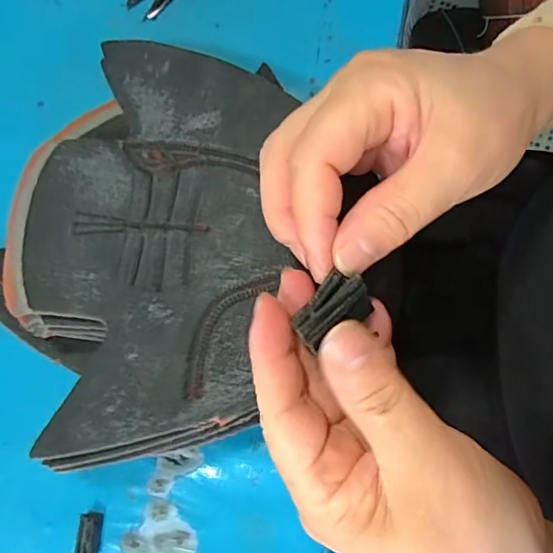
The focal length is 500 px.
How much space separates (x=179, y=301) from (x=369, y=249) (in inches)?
4.00

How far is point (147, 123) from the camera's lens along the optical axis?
263 millimetres

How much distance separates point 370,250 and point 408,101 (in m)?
0.053

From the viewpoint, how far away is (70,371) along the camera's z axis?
0.275 metres

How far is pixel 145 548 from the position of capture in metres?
0.253

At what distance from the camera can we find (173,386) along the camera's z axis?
227 millimetres

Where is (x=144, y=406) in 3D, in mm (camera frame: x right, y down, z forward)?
(-56, 57, 225)

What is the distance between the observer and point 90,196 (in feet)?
0.843

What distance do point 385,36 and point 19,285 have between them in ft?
0.803

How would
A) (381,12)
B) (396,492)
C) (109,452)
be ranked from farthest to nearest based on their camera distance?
1. (381,12)
2. (109,452)
3. (396,492)

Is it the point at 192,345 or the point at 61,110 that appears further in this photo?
the point at 61,110

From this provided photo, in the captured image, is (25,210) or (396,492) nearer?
(396,492)

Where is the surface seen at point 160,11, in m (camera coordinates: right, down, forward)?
(-0.070, -0.164, 0.323)

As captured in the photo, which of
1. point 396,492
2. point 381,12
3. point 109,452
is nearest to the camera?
point 396,492

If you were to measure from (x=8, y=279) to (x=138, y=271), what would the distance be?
63 mm

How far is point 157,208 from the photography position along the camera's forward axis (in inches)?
9.91

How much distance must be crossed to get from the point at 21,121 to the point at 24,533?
22.8cm

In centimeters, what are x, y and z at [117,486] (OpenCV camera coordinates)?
(-7.8, 10.6, 26.1)

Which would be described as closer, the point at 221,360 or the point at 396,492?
the point at 396,492

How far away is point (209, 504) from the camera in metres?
0.254

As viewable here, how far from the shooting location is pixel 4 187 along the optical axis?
309 millimetres

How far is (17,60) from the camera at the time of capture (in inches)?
12.77

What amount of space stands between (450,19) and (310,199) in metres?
1.210
